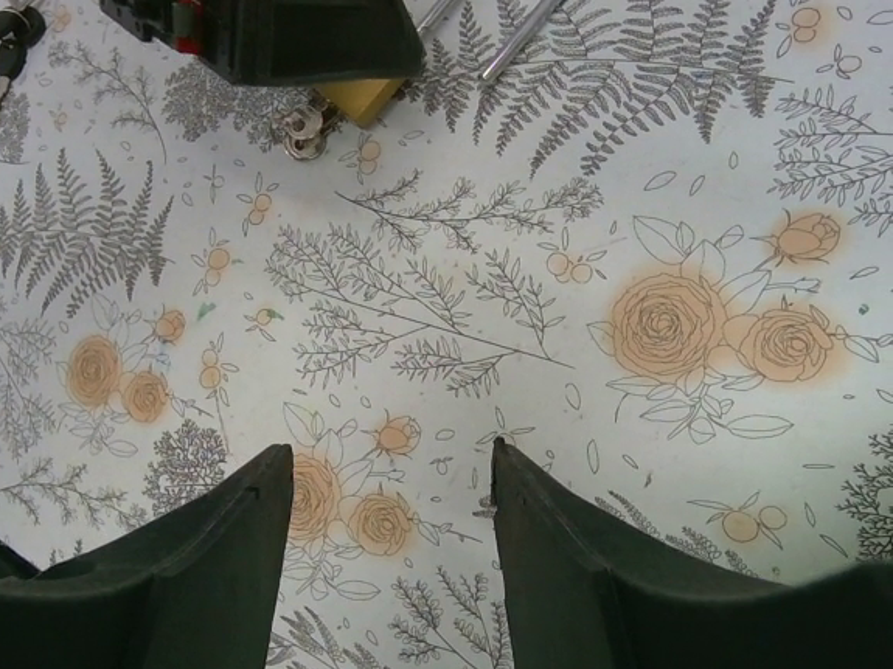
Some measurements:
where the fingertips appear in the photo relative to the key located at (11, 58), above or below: Below.
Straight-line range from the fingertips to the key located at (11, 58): 0.40 metres.
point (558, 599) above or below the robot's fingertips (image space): Below.
